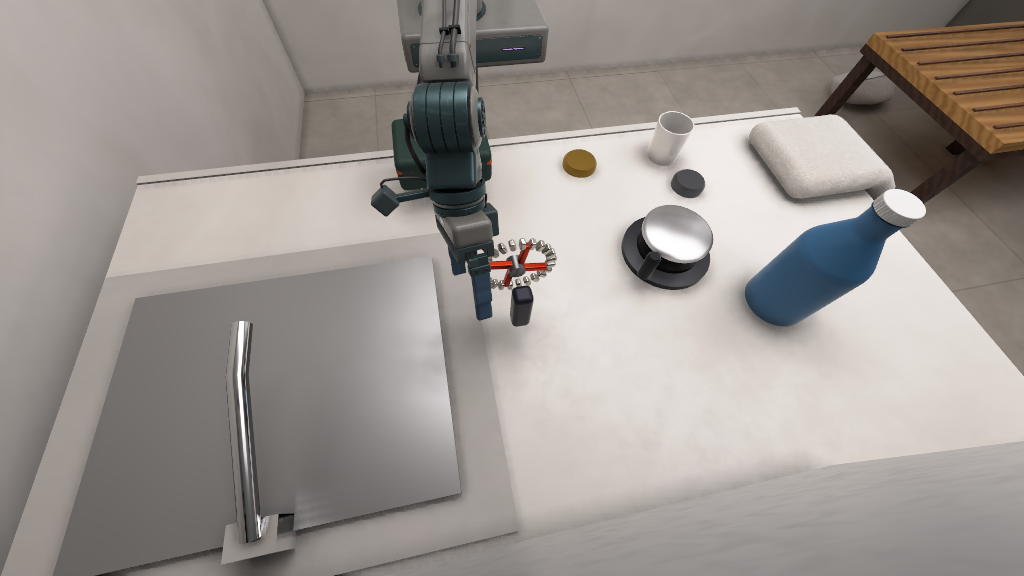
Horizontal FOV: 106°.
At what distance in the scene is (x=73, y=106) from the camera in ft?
2.60

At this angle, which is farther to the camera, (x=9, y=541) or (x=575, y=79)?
(x=575, y=79)

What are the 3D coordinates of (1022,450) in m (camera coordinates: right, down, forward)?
(0.393, 0.125, 0.300)

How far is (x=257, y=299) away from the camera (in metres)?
0.67

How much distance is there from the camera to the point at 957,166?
1.70 m

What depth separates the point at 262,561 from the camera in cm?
50.0

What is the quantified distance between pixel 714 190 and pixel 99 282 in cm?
130.2

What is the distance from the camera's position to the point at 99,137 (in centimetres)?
84.2

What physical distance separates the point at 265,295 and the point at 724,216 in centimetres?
90.5

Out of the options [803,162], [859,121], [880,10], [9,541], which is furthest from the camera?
[880,10]

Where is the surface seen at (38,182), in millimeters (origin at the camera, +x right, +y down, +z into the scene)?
(-851, -190, 700)

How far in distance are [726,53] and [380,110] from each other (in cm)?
230.0

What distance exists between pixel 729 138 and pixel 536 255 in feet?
1.97

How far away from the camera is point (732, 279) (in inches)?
29.46

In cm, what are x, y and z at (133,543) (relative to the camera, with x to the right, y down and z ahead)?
(-48.1, 32.5, 49.5)

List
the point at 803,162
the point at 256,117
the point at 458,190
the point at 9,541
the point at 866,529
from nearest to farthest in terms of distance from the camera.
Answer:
the point at 866,529 → the point at 458,190 → the point at 9,541 → the point at 803,162 → the point at 256,117

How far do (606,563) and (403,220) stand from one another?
2.245 ft

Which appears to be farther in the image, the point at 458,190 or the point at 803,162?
the point at 803,162

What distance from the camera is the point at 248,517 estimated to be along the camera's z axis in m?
0.46

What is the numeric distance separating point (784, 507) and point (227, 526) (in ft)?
1.94

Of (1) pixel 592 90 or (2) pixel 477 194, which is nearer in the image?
(2) pixel 477 194

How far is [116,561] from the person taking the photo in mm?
485

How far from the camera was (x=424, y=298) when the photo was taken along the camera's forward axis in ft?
2.24
